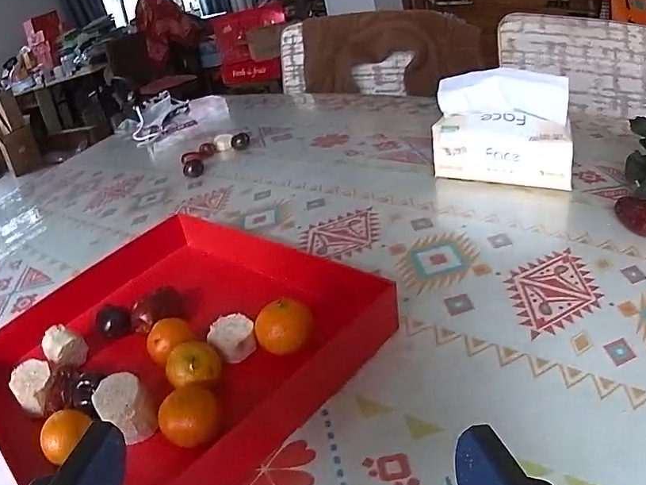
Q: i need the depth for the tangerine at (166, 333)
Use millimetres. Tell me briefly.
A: The distance between the lens and the tangerine at (166, 333) is 297 millimetres.
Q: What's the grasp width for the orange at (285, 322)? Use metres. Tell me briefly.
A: The orange at (285, 322) has a width of 0.035 metres.
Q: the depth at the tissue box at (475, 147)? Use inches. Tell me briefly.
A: From the lens, the tissue box at (475, 147) is about 16.8 inches away.
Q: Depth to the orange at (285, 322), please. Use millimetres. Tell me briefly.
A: From the viewpoint of this photo, the orange at (285, 322) is 290 millimetres away.
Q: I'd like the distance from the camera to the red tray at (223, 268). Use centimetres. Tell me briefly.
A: The distance between the lens and the red tray at (223, 268) is 40.5 centimetres.
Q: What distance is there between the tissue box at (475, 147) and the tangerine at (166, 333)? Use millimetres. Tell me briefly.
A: The distance from the tissue box at (475, 147) to the tangerine at (166, 333) is 330 millimetres.
